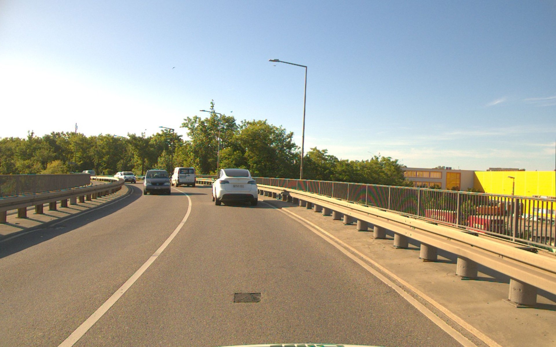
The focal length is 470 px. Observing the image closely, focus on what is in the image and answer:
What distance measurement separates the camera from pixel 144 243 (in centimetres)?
988

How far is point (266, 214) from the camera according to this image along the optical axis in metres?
16.9

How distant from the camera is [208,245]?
9666 mm

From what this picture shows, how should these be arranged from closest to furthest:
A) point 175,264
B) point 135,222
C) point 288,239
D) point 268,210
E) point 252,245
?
1. point 175,264
2. point 252,245
3. point 288,239
4. point 135,222
5. point 268,210

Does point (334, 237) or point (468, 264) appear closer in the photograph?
point (468, 264)

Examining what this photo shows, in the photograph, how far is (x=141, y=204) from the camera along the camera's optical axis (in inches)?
835

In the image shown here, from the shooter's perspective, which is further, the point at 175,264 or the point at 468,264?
the point at 175,264

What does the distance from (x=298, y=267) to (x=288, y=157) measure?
53.1 metres

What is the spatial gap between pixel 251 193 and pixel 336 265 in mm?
12625

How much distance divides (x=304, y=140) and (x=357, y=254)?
2370cm

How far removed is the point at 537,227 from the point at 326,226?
16.8ft

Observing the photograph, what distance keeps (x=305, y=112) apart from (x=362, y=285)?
26294 millimetres

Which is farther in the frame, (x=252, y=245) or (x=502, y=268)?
(x=252, y=245)

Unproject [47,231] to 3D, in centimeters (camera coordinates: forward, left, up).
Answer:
(1176, 593, -146)

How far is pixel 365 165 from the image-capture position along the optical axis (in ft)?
217

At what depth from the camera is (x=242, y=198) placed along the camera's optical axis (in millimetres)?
20163

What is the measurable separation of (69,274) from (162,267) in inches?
53.6

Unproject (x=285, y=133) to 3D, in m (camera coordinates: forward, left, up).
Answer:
(63.31, -0.42, 4.77)

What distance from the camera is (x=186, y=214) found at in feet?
54.4

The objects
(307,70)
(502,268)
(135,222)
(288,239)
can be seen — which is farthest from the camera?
(307,70)

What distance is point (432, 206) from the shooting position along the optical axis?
13925 mm

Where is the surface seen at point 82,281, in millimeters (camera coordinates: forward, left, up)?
(6638, 2838, -1504)

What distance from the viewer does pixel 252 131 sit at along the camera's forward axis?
60.8 m
